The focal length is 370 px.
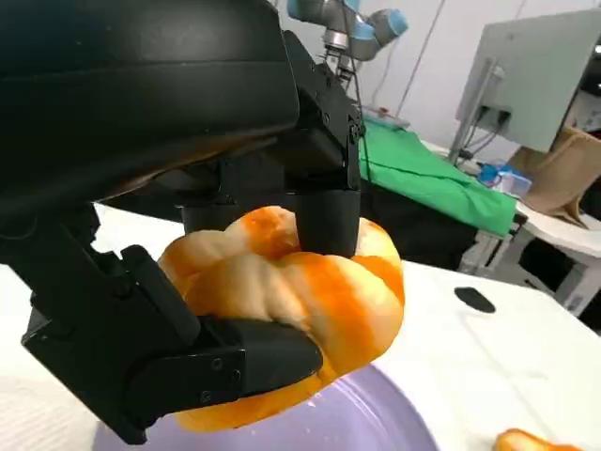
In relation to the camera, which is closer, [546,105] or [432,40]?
[546,105]

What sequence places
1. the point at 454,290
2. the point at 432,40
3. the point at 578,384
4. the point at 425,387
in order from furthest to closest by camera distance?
the point at 432,40
the point at 454,290
the point at 578,384
the point at 425,387

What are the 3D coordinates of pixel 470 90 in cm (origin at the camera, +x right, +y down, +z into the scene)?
(58.4, -48.6, 130.4)

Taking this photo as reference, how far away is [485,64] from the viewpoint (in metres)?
1.197

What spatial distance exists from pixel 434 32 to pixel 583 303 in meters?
1.446

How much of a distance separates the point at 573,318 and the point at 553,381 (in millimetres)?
251

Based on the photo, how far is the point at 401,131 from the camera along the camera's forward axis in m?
1.431

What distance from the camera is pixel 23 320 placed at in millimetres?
258

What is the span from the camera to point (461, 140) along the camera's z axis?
126.6cm

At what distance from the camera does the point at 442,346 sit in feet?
1.309

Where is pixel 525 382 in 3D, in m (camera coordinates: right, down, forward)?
(0.231, 0.165, 0.384)

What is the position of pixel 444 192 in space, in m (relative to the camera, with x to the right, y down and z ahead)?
(0.275, -0.069, 0.730)

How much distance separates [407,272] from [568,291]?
612 millimetres

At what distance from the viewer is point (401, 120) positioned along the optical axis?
1518 mm

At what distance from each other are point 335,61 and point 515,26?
0.586 m

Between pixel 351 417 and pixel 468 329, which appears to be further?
pixel 468 329

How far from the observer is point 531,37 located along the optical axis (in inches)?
41.40

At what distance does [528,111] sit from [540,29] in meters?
0.227

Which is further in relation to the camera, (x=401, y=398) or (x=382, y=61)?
(x=382, y=61)

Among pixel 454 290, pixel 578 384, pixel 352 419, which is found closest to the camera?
pixel 352 419

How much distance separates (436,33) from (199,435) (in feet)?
6.644

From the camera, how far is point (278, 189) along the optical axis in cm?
65.1

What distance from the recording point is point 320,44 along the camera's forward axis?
1696 millimetres
